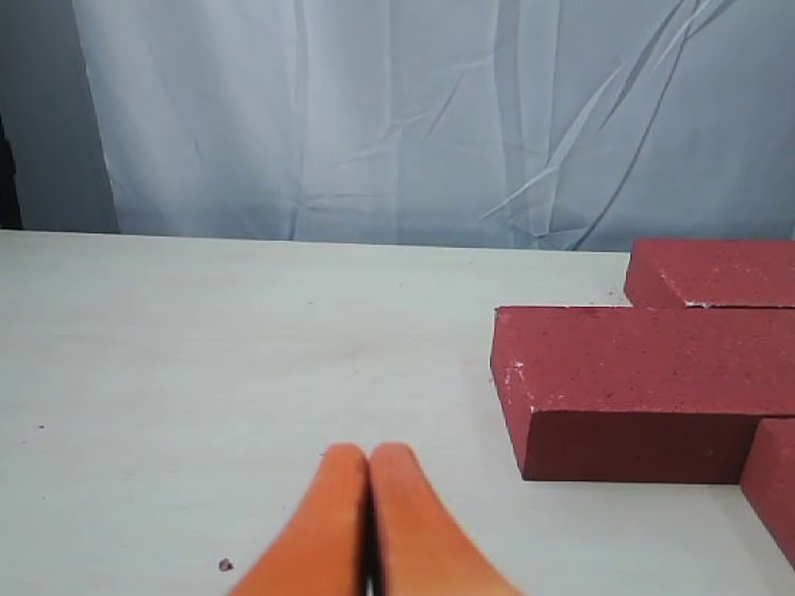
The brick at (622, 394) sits 39.6 cm from the camera.
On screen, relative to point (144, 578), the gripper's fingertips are higher.
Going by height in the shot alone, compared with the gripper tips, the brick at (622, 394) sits higher.
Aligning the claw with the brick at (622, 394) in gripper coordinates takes 14.5 cm to the right and 11.1 cm down.
